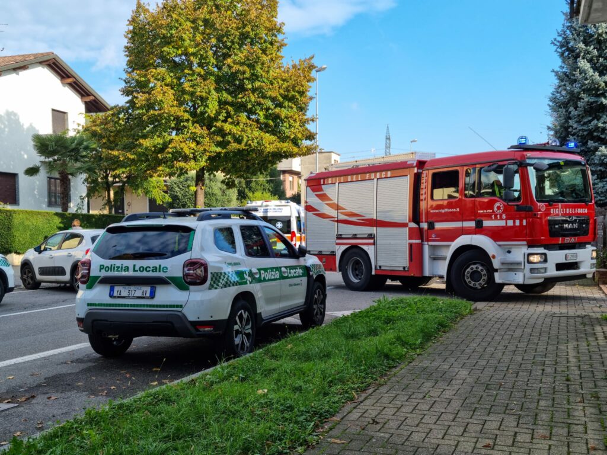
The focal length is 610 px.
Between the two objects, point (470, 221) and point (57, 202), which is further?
point (57, 202)

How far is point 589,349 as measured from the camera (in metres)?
6.76

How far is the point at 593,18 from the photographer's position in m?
8.03

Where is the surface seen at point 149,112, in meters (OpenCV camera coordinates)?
(-6.48, -4.83, 25.83)

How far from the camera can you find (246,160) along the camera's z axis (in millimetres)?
28438

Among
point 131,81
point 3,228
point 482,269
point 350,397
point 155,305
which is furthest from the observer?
point 131,81

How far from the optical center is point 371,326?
794cm

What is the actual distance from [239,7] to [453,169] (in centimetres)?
1913

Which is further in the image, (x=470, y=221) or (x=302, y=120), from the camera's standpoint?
(x=302, y=120)

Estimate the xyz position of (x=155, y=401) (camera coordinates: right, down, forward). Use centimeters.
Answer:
(-114, 135, 475)

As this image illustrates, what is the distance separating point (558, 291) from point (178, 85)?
18.5 meters

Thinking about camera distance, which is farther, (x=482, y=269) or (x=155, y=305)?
(x=482, y=269)

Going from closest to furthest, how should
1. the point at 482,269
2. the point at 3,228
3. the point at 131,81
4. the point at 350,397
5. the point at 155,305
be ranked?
the point at 350,397 → the point at 155,305 → the point at 482,269 → the point at 3,228 → the point at 131,81

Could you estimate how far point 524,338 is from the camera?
24.7 ft

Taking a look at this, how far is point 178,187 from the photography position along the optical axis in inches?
2226

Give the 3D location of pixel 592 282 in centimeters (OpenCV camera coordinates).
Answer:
(729, 140, 1547)

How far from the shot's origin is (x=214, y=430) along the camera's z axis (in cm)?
402

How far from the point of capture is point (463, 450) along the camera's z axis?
149 inches

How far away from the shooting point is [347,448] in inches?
152

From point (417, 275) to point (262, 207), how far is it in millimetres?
14114

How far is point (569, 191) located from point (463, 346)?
6.30 metres

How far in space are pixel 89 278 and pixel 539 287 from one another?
401 inches

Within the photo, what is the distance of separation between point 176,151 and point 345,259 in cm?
1368
